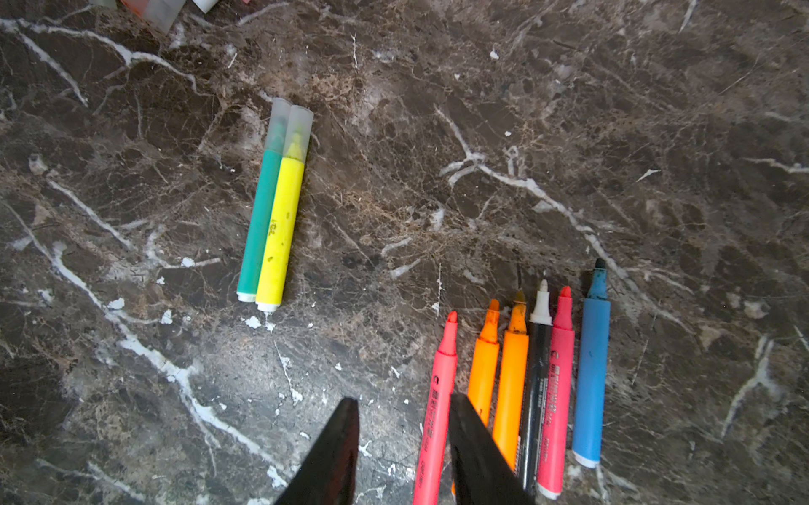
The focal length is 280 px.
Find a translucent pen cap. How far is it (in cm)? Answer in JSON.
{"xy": [301, 116], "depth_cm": 19.8}
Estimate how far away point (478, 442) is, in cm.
7.2
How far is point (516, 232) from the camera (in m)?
0.201
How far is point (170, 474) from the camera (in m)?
0.196
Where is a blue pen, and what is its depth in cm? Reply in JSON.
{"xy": [596, 306], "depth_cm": 18.4}
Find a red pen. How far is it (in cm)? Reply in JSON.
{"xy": [442, 379], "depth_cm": 18.3}
